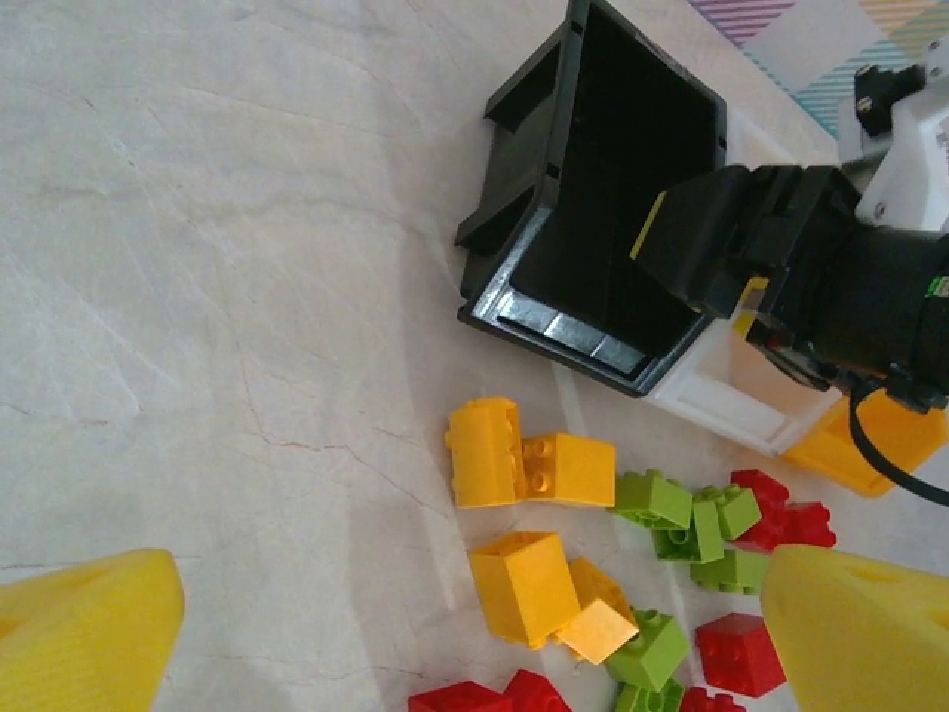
- Suppose the picture is mirrored top-to-bottom. Is the yellow lego located at (x=522, y=571) then to the right or left of the red lego located at (x=739, y=659)?
- Left.
- Which way would a fan aimed from the yellow lego located at (x=522, y=571) at the red lego located at (x=739, y=659) push the air, right or left as seen by the camera?
- Right.
- If the image gets a direction arrow showing which way the green lego located at (x=647, y=660) must move to reach the gripper, does it point right or left?
- Left.
